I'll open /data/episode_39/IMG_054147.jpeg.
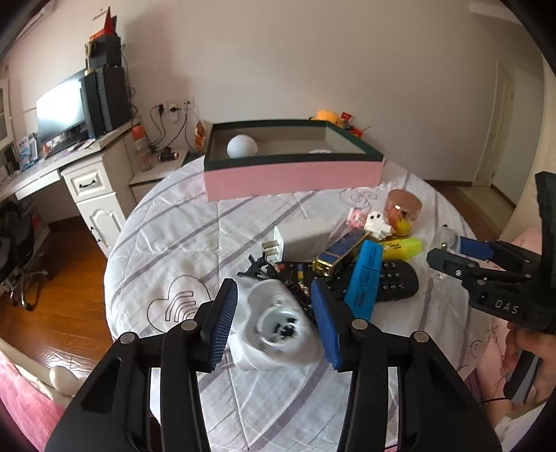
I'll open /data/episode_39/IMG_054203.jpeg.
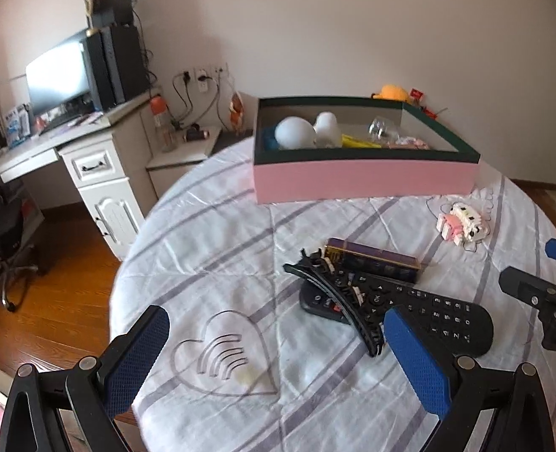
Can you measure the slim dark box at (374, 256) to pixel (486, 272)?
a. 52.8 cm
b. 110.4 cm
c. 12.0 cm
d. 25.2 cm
c.
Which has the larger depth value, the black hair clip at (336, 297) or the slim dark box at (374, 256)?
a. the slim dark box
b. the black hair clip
a.
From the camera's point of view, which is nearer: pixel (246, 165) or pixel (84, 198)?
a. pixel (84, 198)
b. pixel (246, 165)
b.
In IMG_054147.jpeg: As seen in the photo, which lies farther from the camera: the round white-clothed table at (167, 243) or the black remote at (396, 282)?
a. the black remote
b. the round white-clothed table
b.
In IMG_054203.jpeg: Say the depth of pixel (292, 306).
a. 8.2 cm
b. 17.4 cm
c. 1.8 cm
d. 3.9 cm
b.
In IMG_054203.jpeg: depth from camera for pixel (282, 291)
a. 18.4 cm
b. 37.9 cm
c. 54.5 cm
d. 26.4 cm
a.
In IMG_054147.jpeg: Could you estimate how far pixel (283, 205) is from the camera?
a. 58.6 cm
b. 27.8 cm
b.
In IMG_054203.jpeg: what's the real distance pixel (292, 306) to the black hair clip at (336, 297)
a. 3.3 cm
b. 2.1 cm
a.
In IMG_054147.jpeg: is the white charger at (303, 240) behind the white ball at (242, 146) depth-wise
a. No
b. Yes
a.
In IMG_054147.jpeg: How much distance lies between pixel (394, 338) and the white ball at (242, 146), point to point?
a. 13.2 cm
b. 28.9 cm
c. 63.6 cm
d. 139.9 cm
b.
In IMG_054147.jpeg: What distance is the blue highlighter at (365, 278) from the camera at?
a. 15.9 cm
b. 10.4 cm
a.
